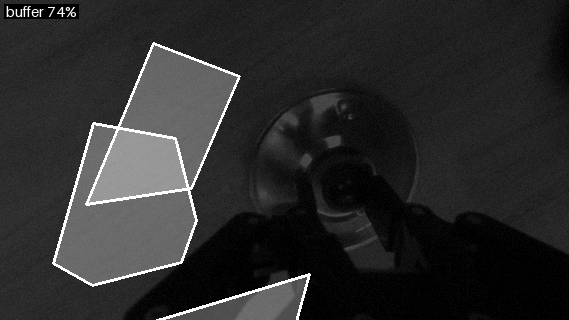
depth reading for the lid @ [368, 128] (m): 0.17
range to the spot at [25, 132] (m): 0.16
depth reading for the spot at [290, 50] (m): 0.16
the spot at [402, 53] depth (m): 0.17
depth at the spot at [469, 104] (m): 0.19
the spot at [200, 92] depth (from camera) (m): 0.17
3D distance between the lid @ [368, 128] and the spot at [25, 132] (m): 0.17
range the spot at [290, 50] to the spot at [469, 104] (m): 0.11
